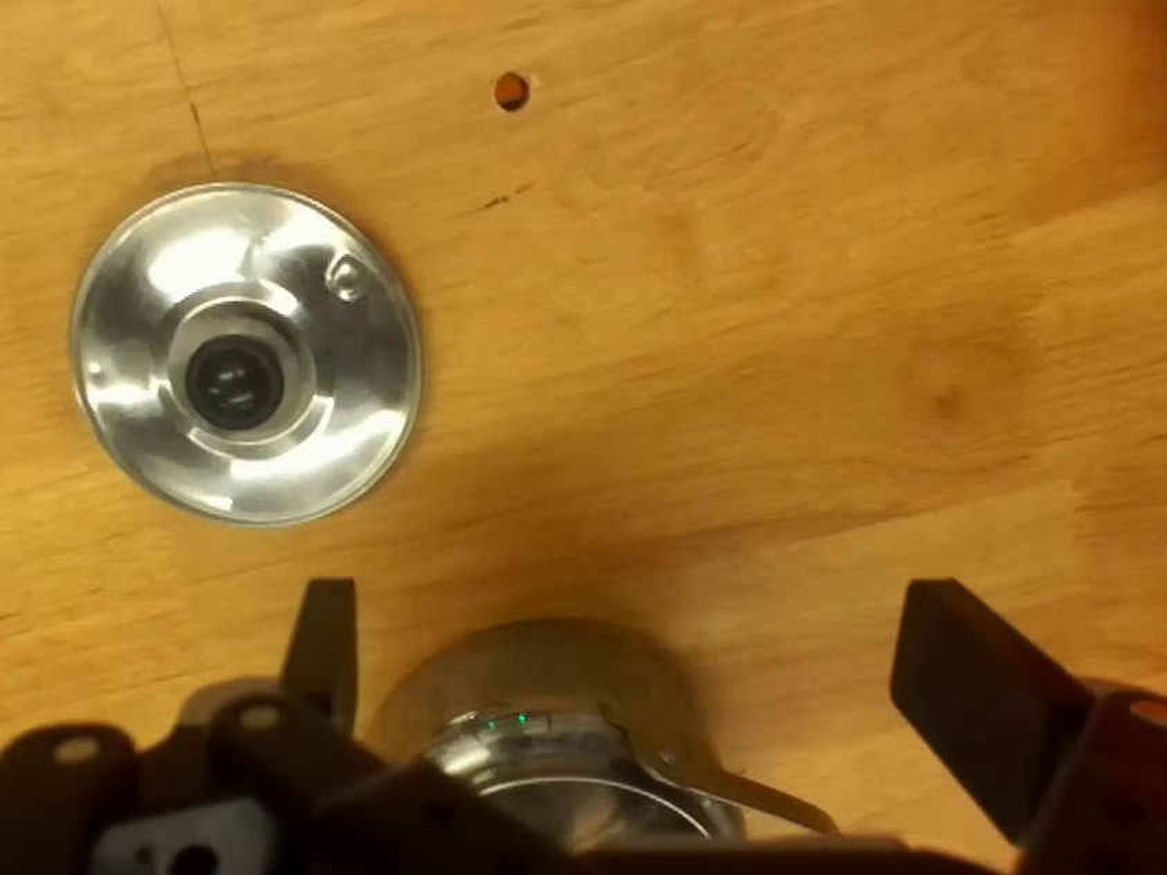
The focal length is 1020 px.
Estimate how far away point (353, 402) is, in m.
0.28
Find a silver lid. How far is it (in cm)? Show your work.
Position in the image: (242, 337)
Endpoints: (72, 354), (420, 354)
Size in the image = 420 − 72 = 348 px
True size ≈ 9.3 cm
Depth = focal length × true size / size in the image = 1020 × 9.3 / 348 = 27.3 cm
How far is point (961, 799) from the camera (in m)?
0.34
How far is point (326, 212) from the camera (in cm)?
26.1
